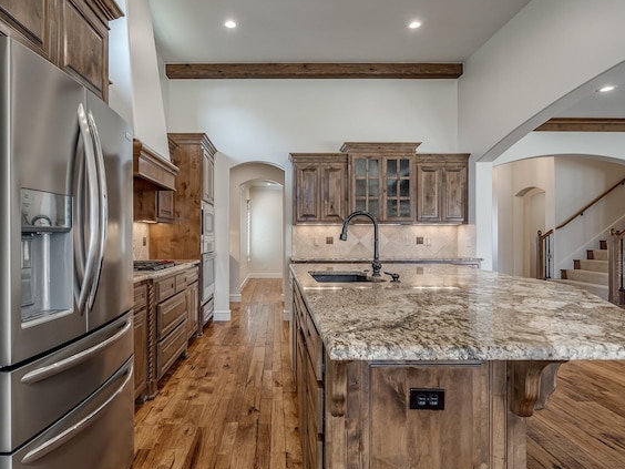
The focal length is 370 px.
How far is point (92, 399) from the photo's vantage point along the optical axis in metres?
1.39

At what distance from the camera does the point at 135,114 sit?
277 cm

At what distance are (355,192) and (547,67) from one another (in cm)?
235

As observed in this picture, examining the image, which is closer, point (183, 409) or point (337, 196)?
point (183, 409)

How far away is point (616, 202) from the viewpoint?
294 inches

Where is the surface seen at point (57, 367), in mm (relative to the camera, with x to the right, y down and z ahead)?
(-833, 433, 1174)

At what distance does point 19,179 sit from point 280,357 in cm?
298

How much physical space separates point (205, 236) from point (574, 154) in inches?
215

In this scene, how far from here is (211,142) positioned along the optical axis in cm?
488

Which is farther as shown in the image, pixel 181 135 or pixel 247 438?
pixel 181 135

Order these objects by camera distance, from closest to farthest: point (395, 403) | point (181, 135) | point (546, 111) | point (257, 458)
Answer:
point (395, 403), point (257, 458), point (546, 111), point (181, 135)

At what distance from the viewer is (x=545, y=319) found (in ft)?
3.74

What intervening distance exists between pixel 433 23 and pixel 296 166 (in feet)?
7.37

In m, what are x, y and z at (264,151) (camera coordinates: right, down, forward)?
(-0.69, -1.18, 5.24)

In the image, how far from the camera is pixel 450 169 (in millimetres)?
5081

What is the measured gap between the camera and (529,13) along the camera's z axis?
3771 millimetres

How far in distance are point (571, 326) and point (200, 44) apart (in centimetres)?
473

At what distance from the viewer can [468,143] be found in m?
5.08

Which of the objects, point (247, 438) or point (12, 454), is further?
point (247, 438)

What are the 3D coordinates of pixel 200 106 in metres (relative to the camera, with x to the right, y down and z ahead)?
(-1.59, -1.79, 5.13)

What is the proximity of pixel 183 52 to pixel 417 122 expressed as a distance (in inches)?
129

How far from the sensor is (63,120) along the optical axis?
1.22m

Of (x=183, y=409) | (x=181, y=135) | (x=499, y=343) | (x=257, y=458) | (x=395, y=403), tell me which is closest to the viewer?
(x=499, y=343)
